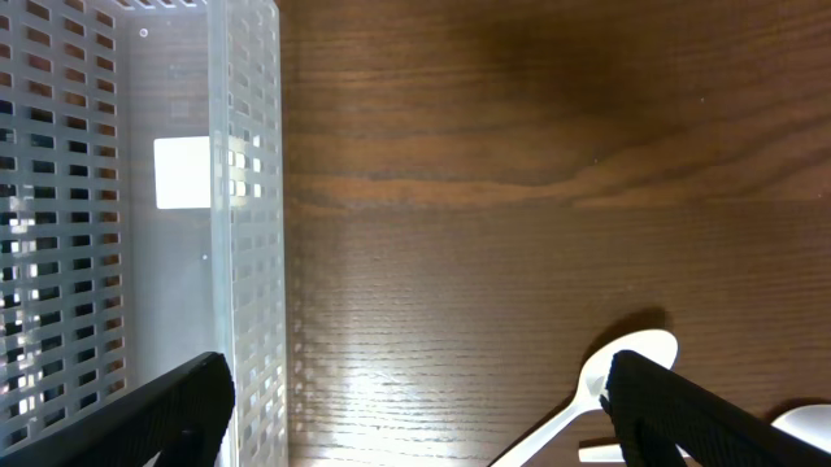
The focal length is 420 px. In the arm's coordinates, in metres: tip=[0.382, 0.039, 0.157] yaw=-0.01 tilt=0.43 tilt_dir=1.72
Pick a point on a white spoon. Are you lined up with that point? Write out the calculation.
White spoon: at (653, 343)
Spot straight below the gripper: (432, 285)
Offset right in the picture ≈ 0.127 m
Offset up in the picture ≈ -0.030 m
Picture right, in the arm's axes = (cos(yaw), sin(yaw)) = (cos(-0.01), sin(-0.01)) = (1.000, -0.010)
Picture up, in the arm's axes = (-sin(yaw), cos(yaw)) = (0.010, 1.000)
Move = offset right · picture right + offset up · picture up = 0.127 · (1.000, -0.010) + (-0.030) · (0.010, 1.000) = (0.127, -0.031) m
New position = tip + move = (0.382, 0.039) + (0.127, -0.031) = (0.509, 0.008) m
Distance to move = √(0.127² + (-0.031)²) = 0.131 m
Lined up (within 0.02 m)? 0.131 ≥ 0.02, so no
